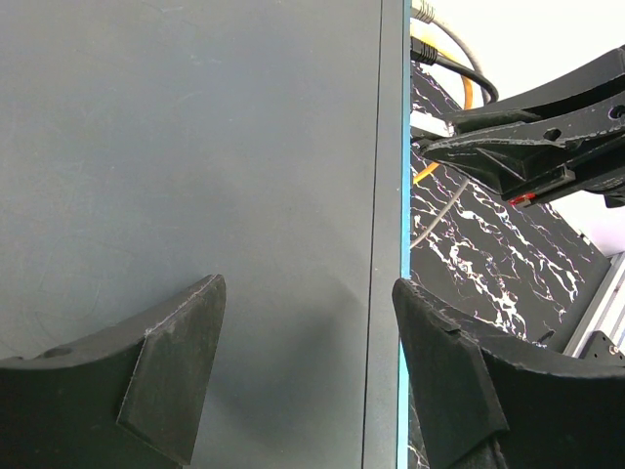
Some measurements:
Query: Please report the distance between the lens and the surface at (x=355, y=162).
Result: 20.0 centimeters
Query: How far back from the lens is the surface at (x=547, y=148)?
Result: 24.6 centimeters
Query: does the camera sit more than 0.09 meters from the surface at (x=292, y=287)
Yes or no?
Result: Yes
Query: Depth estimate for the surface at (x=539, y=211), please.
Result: 70.0 centimeters
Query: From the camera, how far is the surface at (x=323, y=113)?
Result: 20.3 centimeters
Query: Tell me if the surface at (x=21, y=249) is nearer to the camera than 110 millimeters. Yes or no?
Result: No
